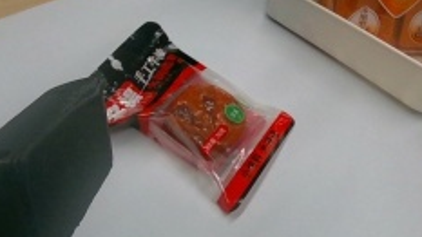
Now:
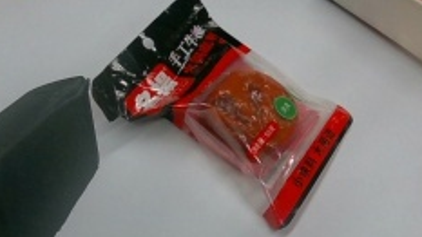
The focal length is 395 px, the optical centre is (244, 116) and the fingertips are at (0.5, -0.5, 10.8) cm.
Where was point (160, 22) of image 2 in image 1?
[126, 46]
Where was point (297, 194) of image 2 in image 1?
[246, 184]
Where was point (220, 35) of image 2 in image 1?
[178, 55]
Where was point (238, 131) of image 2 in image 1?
[193, 133]
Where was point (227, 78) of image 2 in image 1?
[185, 91]
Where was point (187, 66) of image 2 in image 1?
[150, 82]
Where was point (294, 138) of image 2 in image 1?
[242, 138]
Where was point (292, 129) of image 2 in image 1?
[240, 131]
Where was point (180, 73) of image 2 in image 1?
[144, 88]
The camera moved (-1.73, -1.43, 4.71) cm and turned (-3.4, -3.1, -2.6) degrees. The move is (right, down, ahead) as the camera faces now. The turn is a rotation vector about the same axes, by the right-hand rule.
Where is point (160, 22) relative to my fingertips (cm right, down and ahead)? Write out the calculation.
In image 1: (126, 46)
Lens distortion: small
Without the rotation = (126, 46) rotated by (3.4, 3.1, 2.6) degrees = (151, 18)
Disparity in x = 151 − 160 = -9 px, too small to triangulate
Depth by eye ≈ 27.0 cm
Right of the camera = (x − centre x) × depth / focal length = (160 − 244) × 27.0 / 395 = -5.7 cm
Down from the camera = (y − centre y) × depth / focal length = (22 − 116) × 27.0 / 395 = -6.4 cm
Offset = (right, down, depth) − fingertips = (-5.7, -6.4, 27.0) − (0.5, -0.5, 10.8) = (-6.2, -5.9, 16.2) cm
Between the fingers? no
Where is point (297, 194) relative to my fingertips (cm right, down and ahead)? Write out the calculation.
In image 1: (246, 184)
Lens distortion: small
Without the rotation = (246, 184) rotated by (3.4, 3.1, 2.6) degrees = (265, 161)
Disparity in y = 161 − 194 = -33 px
Pixels from centre = 161 − 116 = 45 px
Depth = (focal length × move down − pixels from centre × move ahead) / disparity = (395 × (-1.43) − 45 × 4.71) / (-33) = (-564.85 − 211.95) / (-33) = -776.8 / (-33) = 23.5 cm
Right of the camera = (x − centre x) × depth / focal length = (297 − 244) × 23.5 / 395 = 3.2 cm
Down from the camera = (y − centre y) × depth / focal length = (194 − 116) × 23.5 / 395 = 4.6 cm
Offset = (right, down, depth) − fingertips = (3.2, 4.6, 23.5) − (0.5, -0.5, 10.8) = (2.7, 5.1, 12.7) cm
Between the fingers? no
